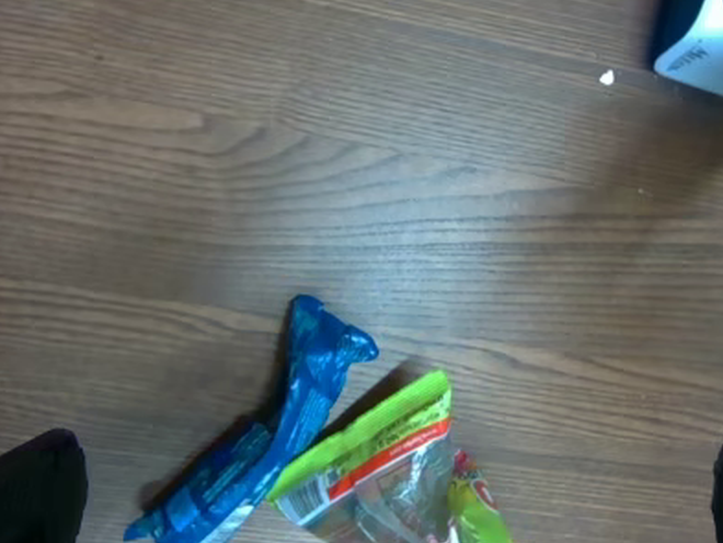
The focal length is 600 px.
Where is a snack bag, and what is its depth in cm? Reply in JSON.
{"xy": [381, 490], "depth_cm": 34.5}
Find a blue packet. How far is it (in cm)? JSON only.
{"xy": [201, 512], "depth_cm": 34.1}
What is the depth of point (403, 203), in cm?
40.8
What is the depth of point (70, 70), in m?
0.37
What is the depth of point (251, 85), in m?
0.39
